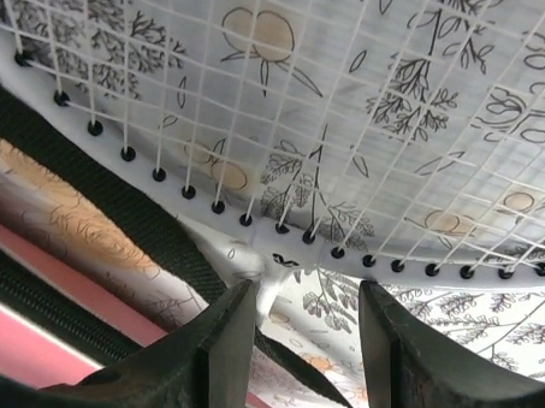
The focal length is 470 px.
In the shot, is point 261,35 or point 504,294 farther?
point 504,294

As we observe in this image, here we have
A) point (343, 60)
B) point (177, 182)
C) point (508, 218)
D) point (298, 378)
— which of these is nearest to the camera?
point (343, 60)

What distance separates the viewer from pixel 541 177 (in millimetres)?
103

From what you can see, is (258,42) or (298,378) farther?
(298,378)

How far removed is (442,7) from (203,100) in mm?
57

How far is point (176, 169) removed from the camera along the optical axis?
5.46 inches

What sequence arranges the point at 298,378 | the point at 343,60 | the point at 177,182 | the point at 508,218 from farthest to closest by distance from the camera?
the point at 298,378, the point at 177,182, the point at 508,218, the point at 343,60

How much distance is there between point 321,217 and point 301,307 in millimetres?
63

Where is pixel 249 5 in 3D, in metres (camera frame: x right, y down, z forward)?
(-0.004, -0.038, 0.093)

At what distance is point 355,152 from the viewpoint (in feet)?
0.375

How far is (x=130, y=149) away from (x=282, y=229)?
1.93 inches

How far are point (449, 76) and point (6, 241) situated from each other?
0.520 ft

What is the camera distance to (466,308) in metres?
0.155

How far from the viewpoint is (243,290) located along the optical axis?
0.135 meters

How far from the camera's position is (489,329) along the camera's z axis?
0.529 feet

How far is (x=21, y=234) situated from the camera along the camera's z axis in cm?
20.2

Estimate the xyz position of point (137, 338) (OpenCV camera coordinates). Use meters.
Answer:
(-0.054, 0.055, 0.192)

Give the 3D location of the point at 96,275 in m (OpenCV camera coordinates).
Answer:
(-0.078, 0.032, 0.215)

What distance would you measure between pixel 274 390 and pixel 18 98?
0.224m

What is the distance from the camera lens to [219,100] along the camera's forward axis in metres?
0.114

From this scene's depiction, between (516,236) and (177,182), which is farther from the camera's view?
(177,182)

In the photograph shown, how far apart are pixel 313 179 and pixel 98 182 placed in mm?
67

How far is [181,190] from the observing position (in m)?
0.141
